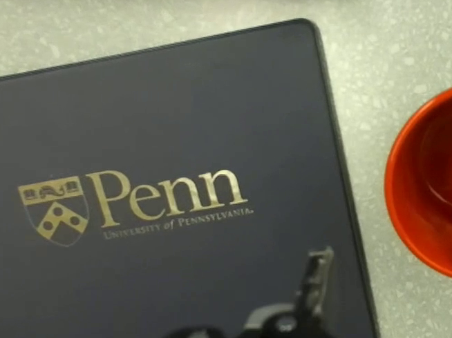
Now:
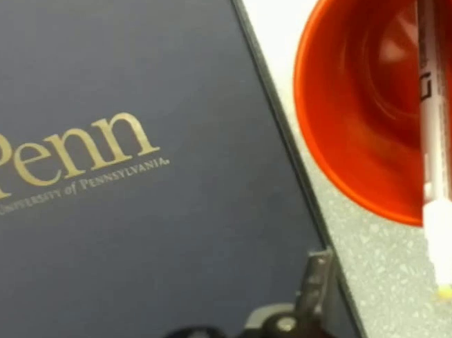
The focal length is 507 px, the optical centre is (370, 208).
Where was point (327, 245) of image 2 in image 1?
[368, 296]
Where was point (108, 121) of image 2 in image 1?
[212, 175]
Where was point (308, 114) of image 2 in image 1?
[393, 189]
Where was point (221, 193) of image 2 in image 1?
[290, 242]
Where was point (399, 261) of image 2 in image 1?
[426, 316]
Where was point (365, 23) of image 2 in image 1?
[429, 126]
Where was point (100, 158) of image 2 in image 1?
[199, 203]
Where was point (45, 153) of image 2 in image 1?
[156, 194]
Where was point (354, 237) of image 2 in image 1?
[391, 291]
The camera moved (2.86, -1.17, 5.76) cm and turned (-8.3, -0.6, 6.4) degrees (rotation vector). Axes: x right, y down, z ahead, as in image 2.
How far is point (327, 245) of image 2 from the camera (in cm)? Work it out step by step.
In image 1: (368, 296)
Lens distortion: small
Without the rotation = (368, 296) rotated by (8.3, 0.6, -6.4) degrees = (379, 221)
Disparity in x = 379 − 327 = 52 px
Pixels from centre = 379 − 370 = 9 px
Depth = (focal length × move right − pixels from centre × move ahead) / disparity = (507 × 2.86 − 9 × 5.76) / 52 = (1450.02 − 51.84) / 52 = 1398.18 / 52 = 26.9 cm
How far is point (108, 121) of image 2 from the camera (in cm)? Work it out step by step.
In image 1: (212, 175)
Lens distortion: small
Without the rotation = (212, 175) rotated by (8.3, 0.6, -6.4) degrees = (208, 118)
Disparity in x = 208 − 108 = 100 px
Pixels from centre = 208 − 370 = -162 px
Depth = (focal length × move right − pixels from centre × move ahead) / disparity = (507 × 2.86 − (-162) × 5.76) / 100 = (1450.02 − (-933.12)) / 100 = 2383.14 / 100 = 23.8 cm
